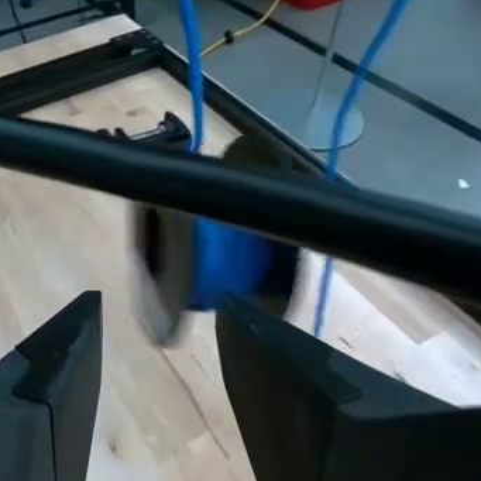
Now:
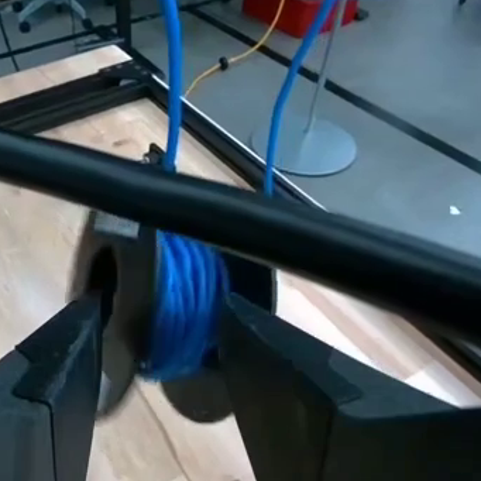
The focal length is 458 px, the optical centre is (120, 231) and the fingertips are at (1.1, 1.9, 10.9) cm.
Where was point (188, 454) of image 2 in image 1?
[213, 412]
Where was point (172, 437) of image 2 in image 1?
[197, 396]
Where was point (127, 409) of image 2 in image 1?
[153, 369]
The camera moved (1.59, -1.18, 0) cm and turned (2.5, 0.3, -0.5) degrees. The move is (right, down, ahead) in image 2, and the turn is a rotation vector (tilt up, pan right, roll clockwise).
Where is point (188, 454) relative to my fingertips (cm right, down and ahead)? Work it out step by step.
In image 1: (213, 412)
Lens distortion: small
With the camera's turn undone = (213, 412) rotated by (-2.5, -0.3, 0.5) degrees = (211, 436)
Disparity in x = 211 − 188 = 23 px
Pixels from centre = 211 − 120 = 91 px
Depth = (focal length × move right − pixels from centre × move ahead) / disparity = (458 × 1.59 − 91 × 0) / 23 = (728.22 − 0) / 23 = 728.22 / 23 = 31.7 cm
Right of the camera ≈ 4.8 cm
Down from the camera ≈ 15.6 cm
Offset = (right, down, depth) − fingertips = (4.8, 15.6, 31.7) − (1.1, 1.9, 10.9) = (3.7, 13.7, 20.8) cm
Is that point where the fingertips would close? no
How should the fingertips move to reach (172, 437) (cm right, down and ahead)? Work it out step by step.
In image 1: (197, 396)
Lens distortion: small
With the camera's turn undone = (197, 396) rotated by (-2.5, -0.3, 0.5) degrees = (194, 419)
Disparity in x = 194 − 172 = 22 px
Pixels from centre = 194 − 120 = 74 px
Depth = (focal length × move right − pixels from centre × move ahead) / disparity = (458 × 1.59 − 74 × 0) / 22 = (728.22 − 0) / 22 = 728.22 / 22 = 33.1 cm
Right of the camera = (x − centre x) × depth / focal length = (172 − 120) × 33.1 / 458 = 3.8 cm
Down from the camera = (y − centre y) × depth / focal length = (437 − 231) × 33.1 / 458 = 14.9 cm
Offset = (right, down, depth) − fingertips = (3.8, 14.9, 33.1) − (1.1, 1.9, 10.9) = (2.7, 13.0, 22.2) cm
Is that point where the fingertips would close? no
